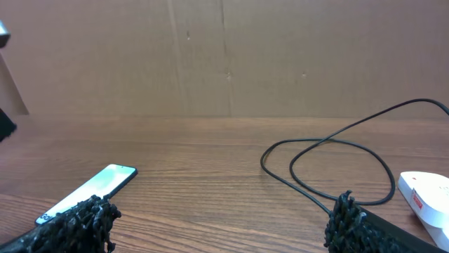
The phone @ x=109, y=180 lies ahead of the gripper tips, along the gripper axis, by 0.27 m.
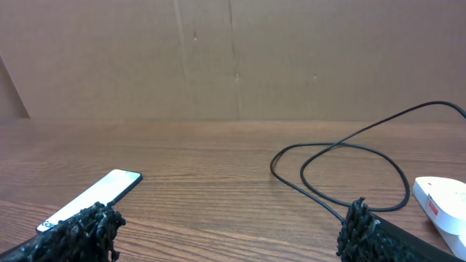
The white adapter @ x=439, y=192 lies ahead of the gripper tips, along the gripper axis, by 0.16 m.
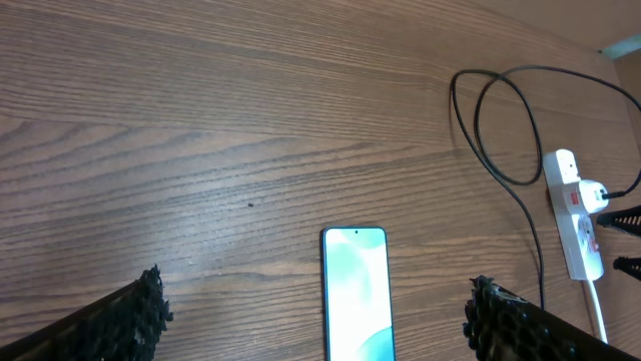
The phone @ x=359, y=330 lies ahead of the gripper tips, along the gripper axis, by 0.15 m.
